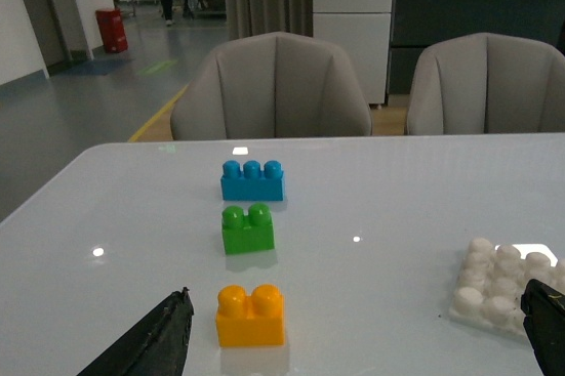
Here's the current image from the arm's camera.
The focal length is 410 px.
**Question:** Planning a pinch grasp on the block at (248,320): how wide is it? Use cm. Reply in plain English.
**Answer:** 6.3 cm wide.

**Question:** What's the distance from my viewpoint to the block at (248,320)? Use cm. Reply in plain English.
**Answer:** Roughly 37.9 cm from the viewpoint.

